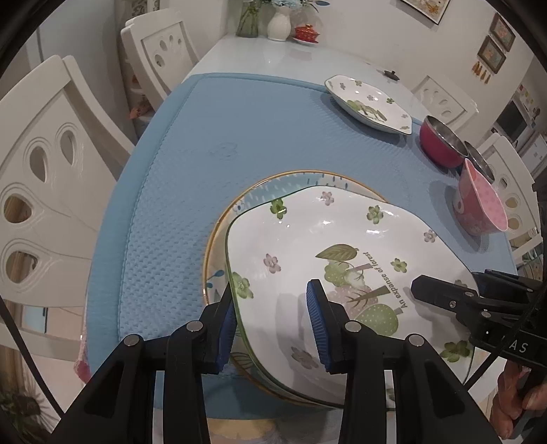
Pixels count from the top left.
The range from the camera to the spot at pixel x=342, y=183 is 7.7 in.
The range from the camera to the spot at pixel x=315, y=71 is 18.2 in.
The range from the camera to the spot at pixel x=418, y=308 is 5.1 in.
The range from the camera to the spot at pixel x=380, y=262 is 6.3 in.
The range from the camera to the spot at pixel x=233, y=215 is 6.1 in.
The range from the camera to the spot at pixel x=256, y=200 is 6.6 in.
